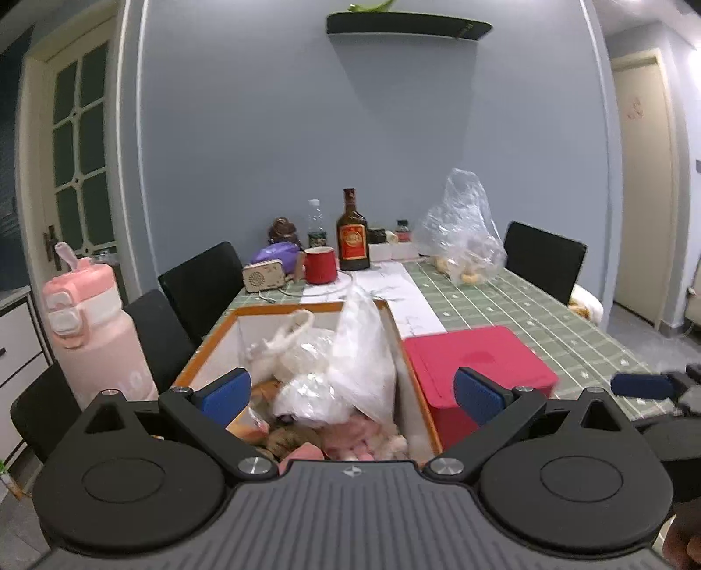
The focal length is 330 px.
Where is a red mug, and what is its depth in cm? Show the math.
Location: (320, 260)
Edge pixels: (304, 266), (336, 264)
Apparent size = √((336 − 304)² + (266 − 264)²) = 32 px
True size ≈ 8.5 cm
Depth = focal length × true size ÷ apparent size = 330 × 8.5 ÷ 32 = 87.7 cm
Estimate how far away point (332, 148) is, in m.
1.034
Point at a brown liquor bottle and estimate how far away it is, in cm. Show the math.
Location: (351, 226)
Edge pixels: (337, 230), (367, 228)
Apparent size = √((367 − 337)² + (230 − 228)²) = 30 px
True size ≈ 8.9 cm
Depth = focal length × true size ÷ apparent size = 330 × 8.9 ÷ 30 = 97.9 cm
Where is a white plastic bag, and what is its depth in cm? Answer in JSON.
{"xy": [456, 232], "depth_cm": 78.1}
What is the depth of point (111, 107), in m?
0.882
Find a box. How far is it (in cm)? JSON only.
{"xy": [246, 325], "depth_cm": 43.8}
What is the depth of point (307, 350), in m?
0.310
